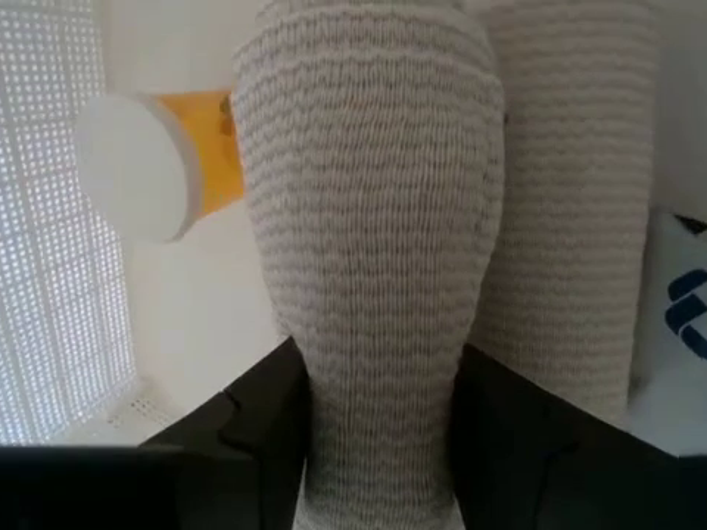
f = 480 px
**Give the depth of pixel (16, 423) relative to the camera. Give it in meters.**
It's 0.219 m away.

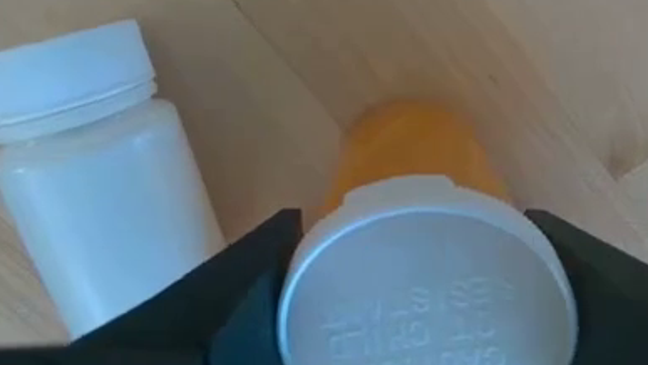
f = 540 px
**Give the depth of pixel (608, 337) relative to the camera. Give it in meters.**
It's 0.073 m away.

